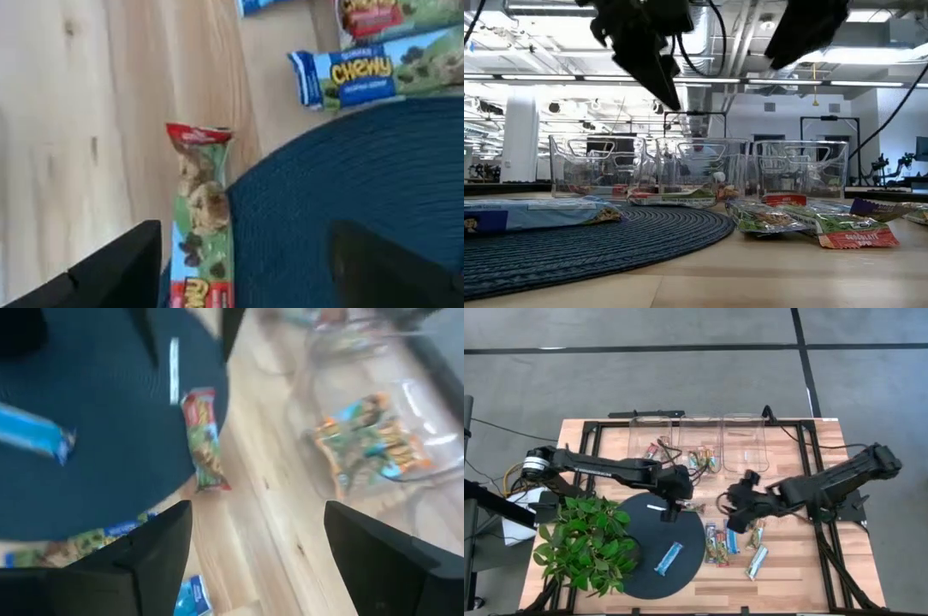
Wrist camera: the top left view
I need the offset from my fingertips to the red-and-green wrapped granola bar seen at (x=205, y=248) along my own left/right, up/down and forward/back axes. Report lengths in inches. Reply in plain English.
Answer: Should be 0.5 inches to the left, 2.2 inches down and 3.6 inches forward.
